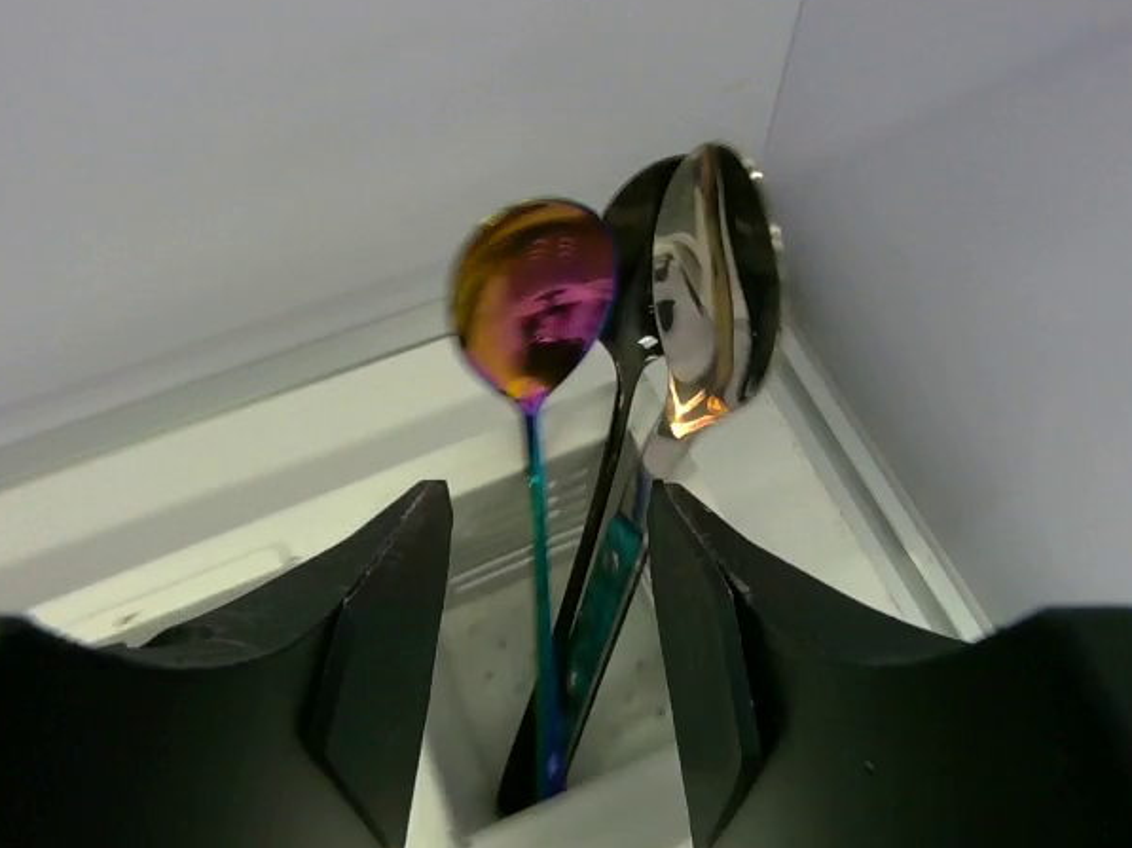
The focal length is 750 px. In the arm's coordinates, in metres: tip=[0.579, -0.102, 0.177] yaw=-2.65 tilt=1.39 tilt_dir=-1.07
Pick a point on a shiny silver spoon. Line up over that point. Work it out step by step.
Shiny silver spoon: at (713, 283)
Going straight down, the gripper lands at: (560, 599)
Error right in the picture ≈ 0.036 m
Error up in the picture ≈ 0.043 m
Picture right, in the arm's axes = (cos(yaw), sin(yaw)) = (cos(-2.65), sin(-2.65)) = (-0.882, -0.472)
Picture up, in the arm's axes = (-sin(yaw), cos(yaw)) = (0.472, -0.882)
Move = error right × picture right + error up × picture up = 0.036 × (-0.882, -0.472) + 0.043 × (0.472, -0.882) = (-0.011, -0.055) m
New position = tip + move = (0.579, -0.102) + (-0.011, -0.055) = (0.568, -0.157) m
Length of the move = √((-0.011)² + (-0.055)²) = 0.056 m
Lined up before moving (within 0.02 m)? 0.056 ≥ 0.02, so no
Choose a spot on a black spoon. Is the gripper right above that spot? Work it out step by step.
Black spoon: at (636, 207)
Going straight down, the gripper lands at: (560, 599)
Error right in the picture ≈ 0.020 m
Error up in the picture ≈ 0.062 m
Picture right, in the arm's axes = (cos(yaw), sin(yaw)) = (cos(-2.65), sin(-2.65)) = (-0.882, -0.472)
Picture up, in the arm's axes = (-sin(yaw), cos(yaw)) = (0.472, -0.882)
Move = error right × picture right + error up × picture up = 0.020 × (-0.882, -0.472) + 0.062 × (0.472, -0.882) = (0.012, -0.064) m
New position = tip + move = (0.579, -0.102) + (0.012, -0.064) = (0.591, -0.166) m
Length of the move = √(0.012² + (-0.064)²) = 0.065 m
Lined up (within 0.02 m)? 0.065 ≥ 0.02, so no
